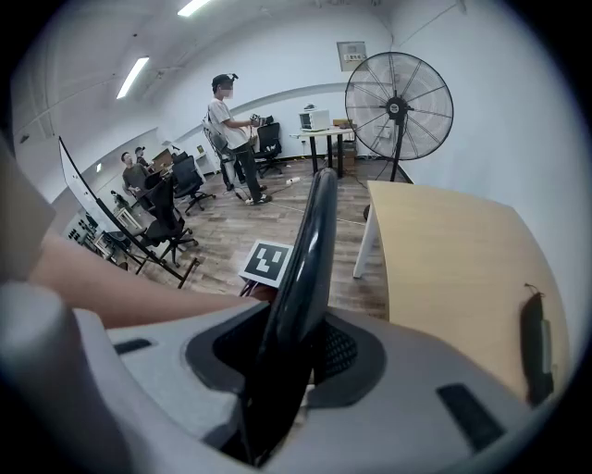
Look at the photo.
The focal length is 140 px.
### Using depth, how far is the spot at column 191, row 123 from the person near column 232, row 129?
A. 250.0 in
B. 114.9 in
B

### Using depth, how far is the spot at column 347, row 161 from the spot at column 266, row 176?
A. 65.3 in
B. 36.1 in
A

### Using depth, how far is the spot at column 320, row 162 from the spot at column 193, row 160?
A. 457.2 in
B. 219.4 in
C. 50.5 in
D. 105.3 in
D

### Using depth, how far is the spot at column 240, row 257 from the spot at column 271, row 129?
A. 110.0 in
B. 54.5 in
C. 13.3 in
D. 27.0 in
A

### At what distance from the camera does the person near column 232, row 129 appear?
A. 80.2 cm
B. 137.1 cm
B

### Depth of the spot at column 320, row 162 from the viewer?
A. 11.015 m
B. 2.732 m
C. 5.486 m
B

